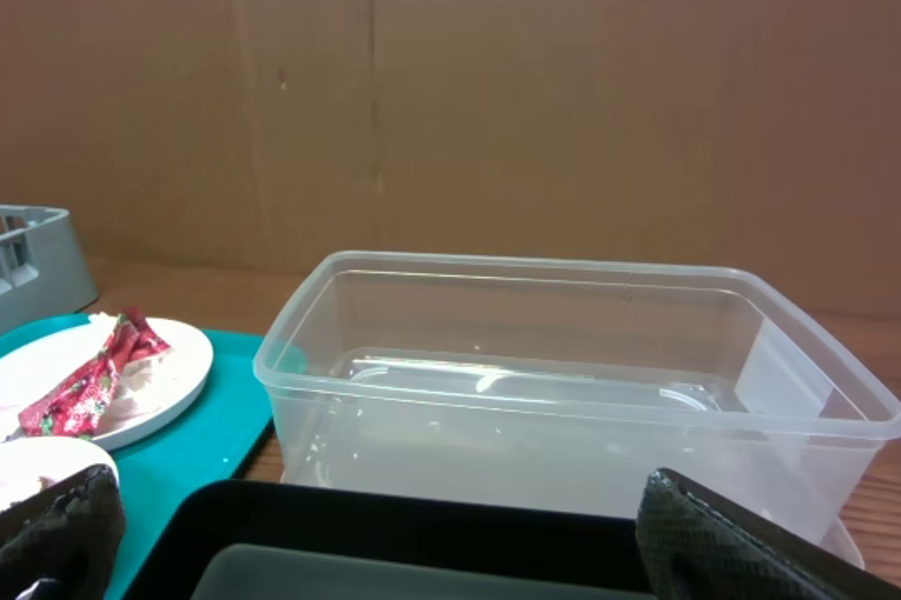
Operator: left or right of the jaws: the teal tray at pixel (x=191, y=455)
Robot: left
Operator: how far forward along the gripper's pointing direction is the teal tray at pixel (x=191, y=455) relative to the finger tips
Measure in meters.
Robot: 0.225 meters
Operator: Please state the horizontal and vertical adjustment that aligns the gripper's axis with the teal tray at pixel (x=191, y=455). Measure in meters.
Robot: left by 0.132 meters, down by 0.186 meters
